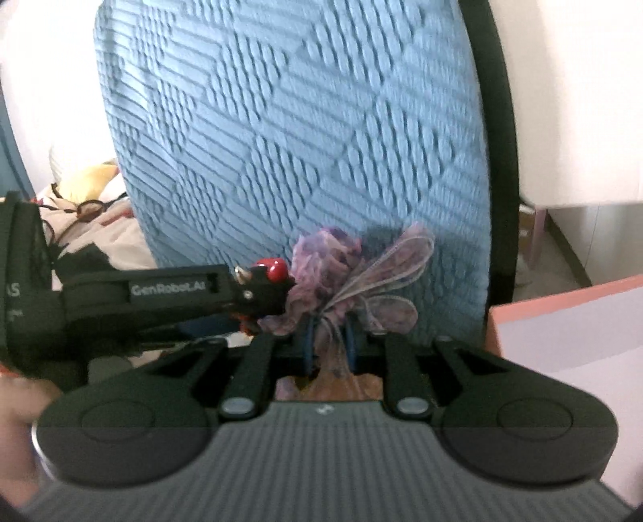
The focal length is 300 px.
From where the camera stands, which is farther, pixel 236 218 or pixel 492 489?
pixel 236 218

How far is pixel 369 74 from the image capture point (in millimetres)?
147

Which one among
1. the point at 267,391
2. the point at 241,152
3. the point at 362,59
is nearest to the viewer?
the point at 267,391

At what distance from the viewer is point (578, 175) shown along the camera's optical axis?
0.504 ft

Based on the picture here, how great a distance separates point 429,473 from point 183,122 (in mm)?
259

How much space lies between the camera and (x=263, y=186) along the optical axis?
207 mm

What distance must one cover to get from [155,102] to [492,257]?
300mm

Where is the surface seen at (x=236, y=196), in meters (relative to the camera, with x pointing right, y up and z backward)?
(-0.071, 0.046, -0.220)

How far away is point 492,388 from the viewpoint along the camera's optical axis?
0.058 metres

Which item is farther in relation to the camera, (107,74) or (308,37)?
(107,74)

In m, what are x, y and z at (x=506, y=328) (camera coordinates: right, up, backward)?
(0.131, -0.054, -0.190)

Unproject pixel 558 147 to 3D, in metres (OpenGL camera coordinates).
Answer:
(0.157, 0.075, -0.152)

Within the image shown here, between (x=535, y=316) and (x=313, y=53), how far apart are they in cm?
24.0

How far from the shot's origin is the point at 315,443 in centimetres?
4.6

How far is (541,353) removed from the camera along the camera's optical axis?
196mm

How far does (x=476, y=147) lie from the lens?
14.6cm

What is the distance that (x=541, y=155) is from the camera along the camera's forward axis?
0.159m

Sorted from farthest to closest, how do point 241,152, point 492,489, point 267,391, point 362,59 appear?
point 241,152, point 362,59, point 267,391, point 492,489

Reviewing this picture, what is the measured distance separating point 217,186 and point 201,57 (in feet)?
0.346

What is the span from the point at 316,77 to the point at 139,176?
20.6cm

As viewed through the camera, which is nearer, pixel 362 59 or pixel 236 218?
pixel 362 59

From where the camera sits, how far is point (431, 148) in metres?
0.152

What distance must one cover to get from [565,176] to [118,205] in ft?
2.520
